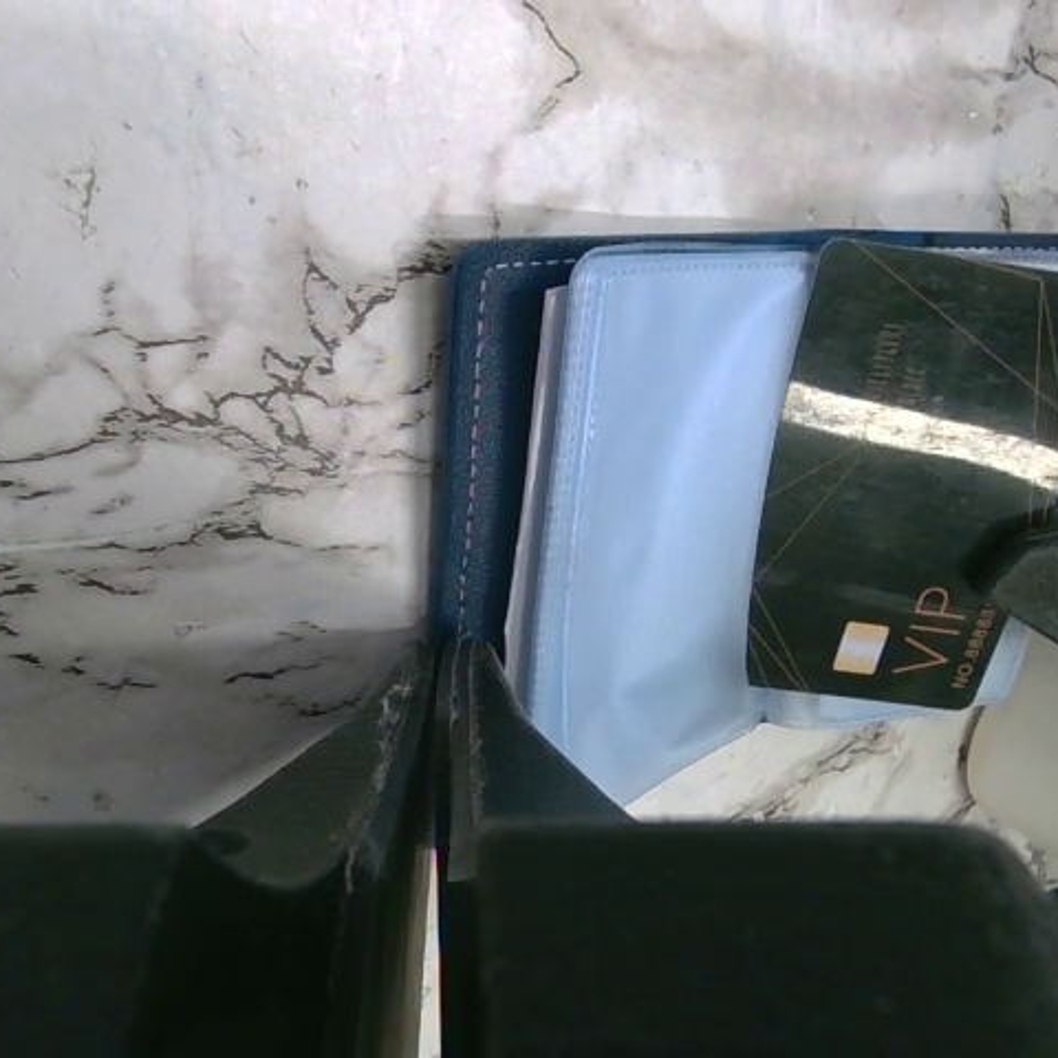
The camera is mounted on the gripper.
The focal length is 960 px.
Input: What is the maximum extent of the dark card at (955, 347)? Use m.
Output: About 0.084m.
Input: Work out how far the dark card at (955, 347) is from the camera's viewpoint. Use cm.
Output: About 16.2cm.
